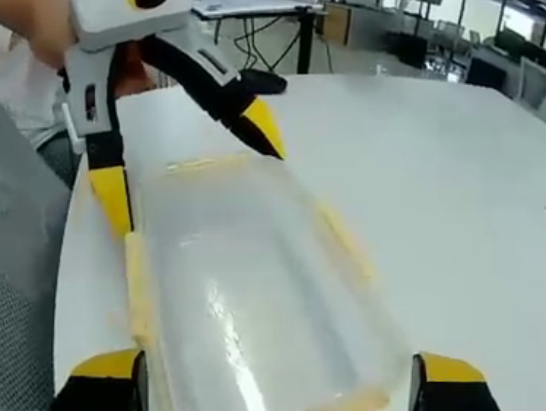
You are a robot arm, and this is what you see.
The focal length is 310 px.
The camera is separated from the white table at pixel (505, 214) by 12.1 in.
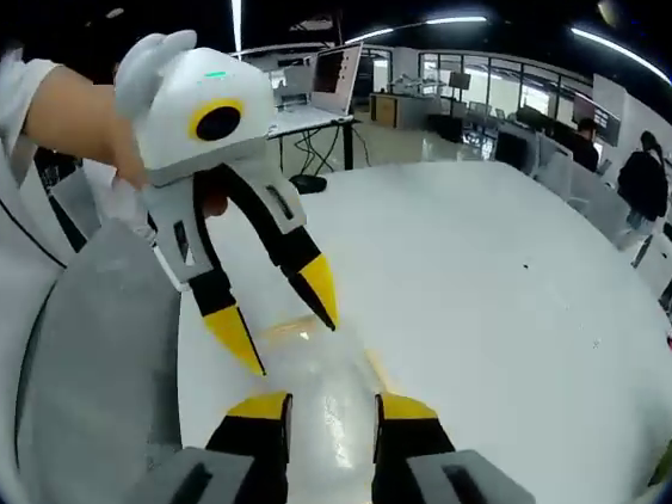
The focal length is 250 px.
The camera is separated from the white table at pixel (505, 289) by 13.4 in.
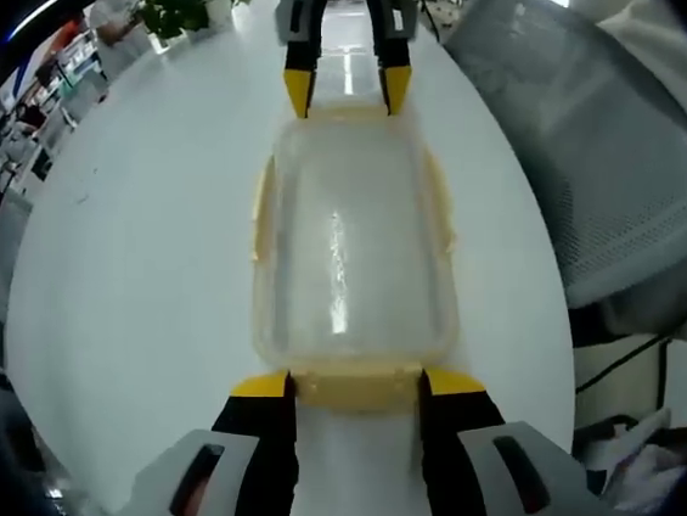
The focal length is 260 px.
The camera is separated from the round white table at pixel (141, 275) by 7.1 in.
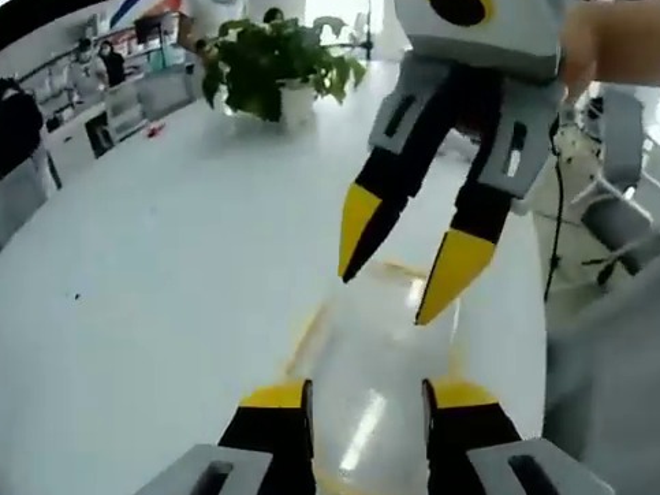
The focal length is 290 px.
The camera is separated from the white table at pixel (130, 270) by 13.6 in.
